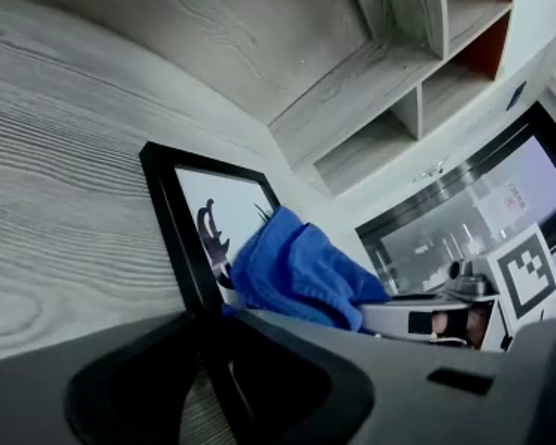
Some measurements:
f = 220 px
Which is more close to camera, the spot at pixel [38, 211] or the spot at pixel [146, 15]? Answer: the spot at pixel [38, 211]
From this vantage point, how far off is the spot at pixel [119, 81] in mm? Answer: 145 millimetres
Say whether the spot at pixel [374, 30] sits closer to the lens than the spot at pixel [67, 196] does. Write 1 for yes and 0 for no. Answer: 0
